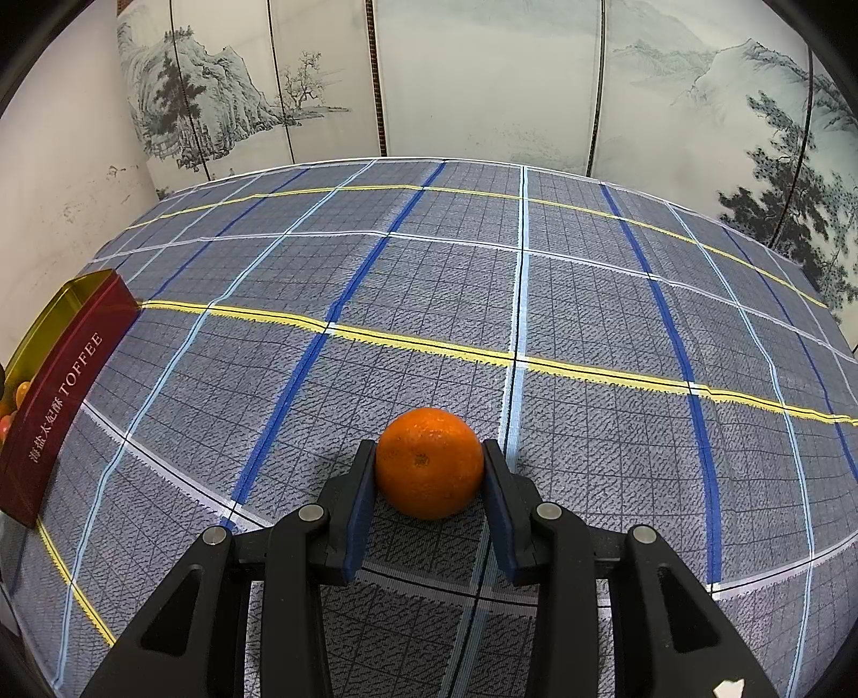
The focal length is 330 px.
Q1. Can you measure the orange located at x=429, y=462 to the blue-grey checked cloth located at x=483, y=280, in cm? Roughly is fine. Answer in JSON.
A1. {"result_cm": 14}

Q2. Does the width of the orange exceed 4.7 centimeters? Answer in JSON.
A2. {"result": false}

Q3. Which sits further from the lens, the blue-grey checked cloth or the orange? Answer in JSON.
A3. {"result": "blue-grey checked cloth"}

